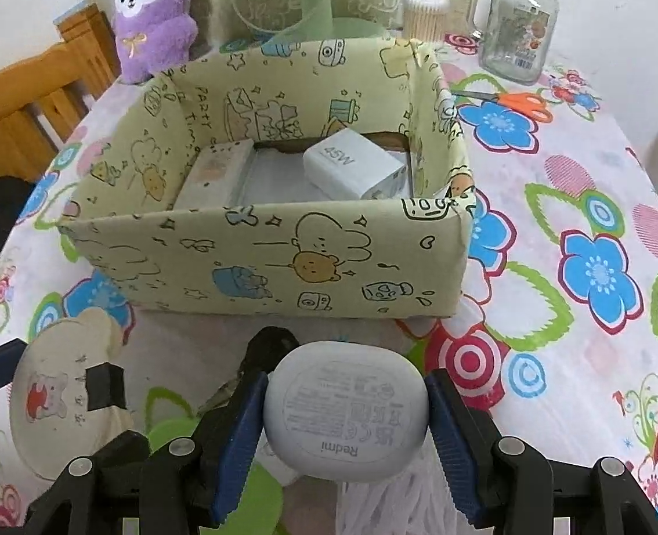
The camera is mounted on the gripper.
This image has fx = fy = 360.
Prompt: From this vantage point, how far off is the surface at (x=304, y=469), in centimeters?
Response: 9.8

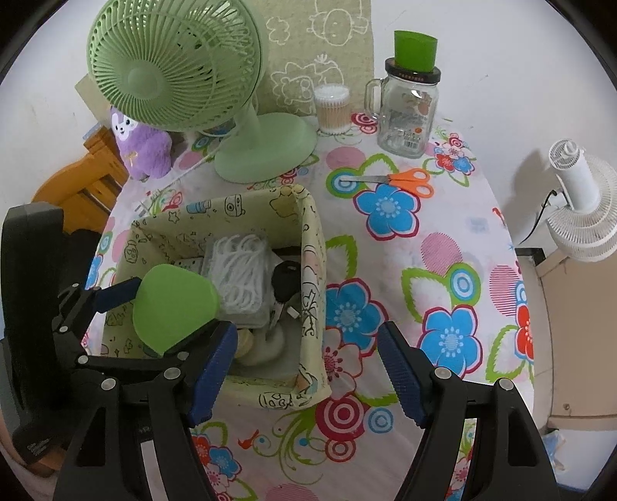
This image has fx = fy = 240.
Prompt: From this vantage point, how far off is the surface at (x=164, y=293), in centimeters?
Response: 16.8

